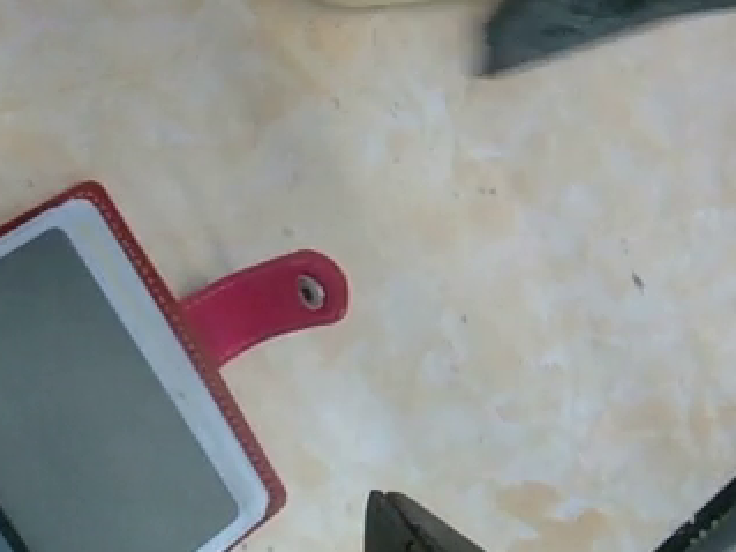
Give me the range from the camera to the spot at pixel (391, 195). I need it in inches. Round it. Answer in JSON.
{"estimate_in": 13}
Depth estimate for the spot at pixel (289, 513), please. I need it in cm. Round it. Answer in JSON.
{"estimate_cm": 28}
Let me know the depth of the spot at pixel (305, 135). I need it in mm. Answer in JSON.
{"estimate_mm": 320}
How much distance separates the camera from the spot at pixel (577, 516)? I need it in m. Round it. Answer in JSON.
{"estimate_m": 0.35}
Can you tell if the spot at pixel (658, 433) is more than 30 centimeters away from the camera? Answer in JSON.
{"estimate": true}
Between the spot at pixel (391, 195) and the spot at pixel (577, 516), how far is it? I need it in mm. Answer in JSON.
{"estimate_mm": 127}
